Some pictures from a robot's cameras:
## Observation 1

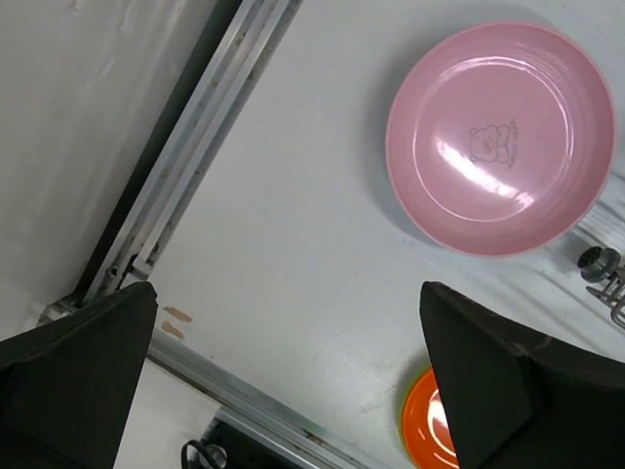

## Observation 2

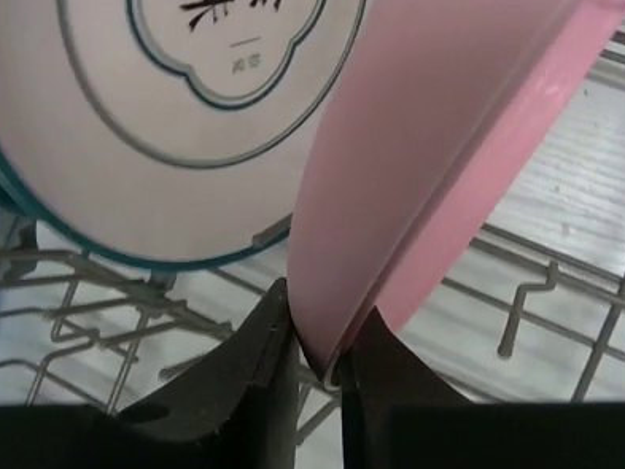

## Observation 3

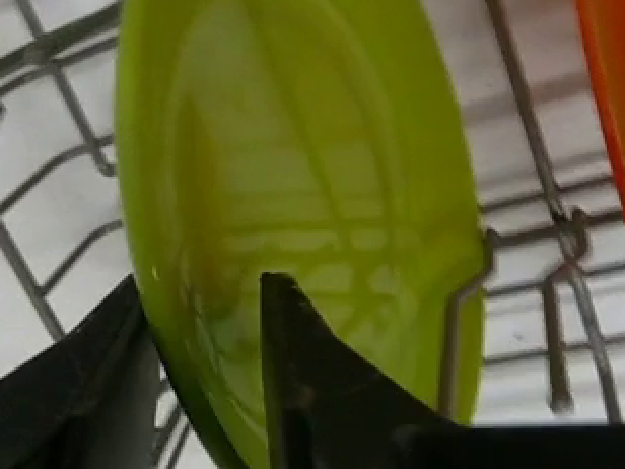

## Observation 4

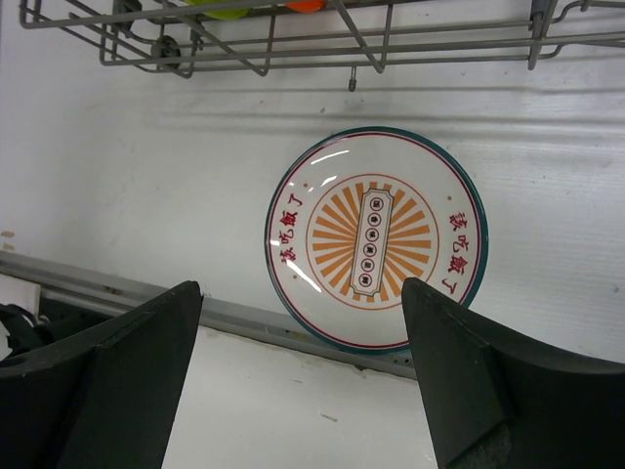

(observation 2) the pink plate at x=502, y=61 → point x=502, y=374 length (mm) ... 244
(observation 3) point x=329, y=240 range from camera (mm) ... 196
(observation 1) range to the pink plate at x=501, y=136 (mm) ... 417
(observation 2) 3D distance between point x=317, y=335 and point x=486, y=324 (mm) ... 199
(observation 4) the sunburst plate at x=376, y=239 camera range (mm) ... 345
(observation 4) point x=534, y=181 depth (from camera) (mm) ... 302
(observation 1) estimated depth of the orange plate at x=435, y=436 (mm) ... 448
